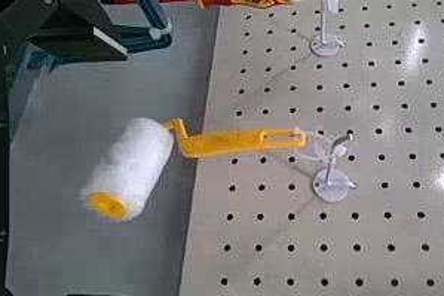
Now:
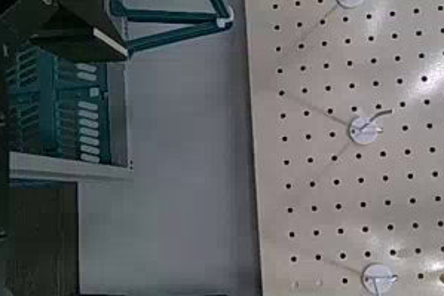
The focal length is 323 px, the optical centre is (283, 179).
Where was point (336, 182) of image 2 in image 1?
[290, 247]
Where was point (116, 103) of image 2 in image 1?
[13, 112]
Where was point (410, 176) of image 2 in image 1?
[391, 247]
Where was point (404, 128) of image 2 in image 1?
[384, 186]
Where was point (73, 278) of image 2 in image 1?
out of view
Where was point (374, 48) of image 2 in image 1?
[350, 95]
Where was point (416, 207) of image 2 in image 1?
[399, 293]
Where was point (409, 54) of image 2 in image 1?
[389, 103]
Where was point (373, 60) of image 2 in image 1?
[347, 107]
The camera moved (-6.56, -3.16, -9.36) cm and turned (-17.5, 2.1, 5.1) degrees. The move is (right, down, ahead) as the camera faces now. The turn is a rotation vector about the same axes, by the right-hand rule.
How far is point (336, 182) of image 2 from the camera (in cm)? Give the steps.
Match in image 1: (290, 247)
Lens distortion: small
With the camera's turn undone = (290, 247) rotated by (17.5, -2.1, -5.1) degrees = (280, 147)
Disparity in x = 280 - 336 = -56 px
Pixels from centre = 280 - 283 = -3 px
Depth = (focal length * move right - pixels from centre * move ahead) / disparity = (323 * (-6.56) - (-3) * (-9.36)) / (-56) = (-2118.88 - 28.08) / (-56) = -2146.96 / (-56) = 38.3 cm
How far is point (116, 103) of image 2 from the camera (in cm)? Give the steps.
Match in image 1: (13, 112)
Lens distortion: small
With the camera's turn undone = (13, 112) rotated by (17.5, -2.1, -5.1) degrees = (-50, 24)
Disparity in x = -50 - 116 = -166 px
Pixels from centre = -50 - 283 = -333 px
Depth = (focal length * move right - pixels from centre * move ahead) / disparity = (323 * (-6.56) - (-333) * (-9.36)) / (-166) = (-2118.88 - 3116.88) / (-166) = -5235.76 / (-166) = 31.5 cm
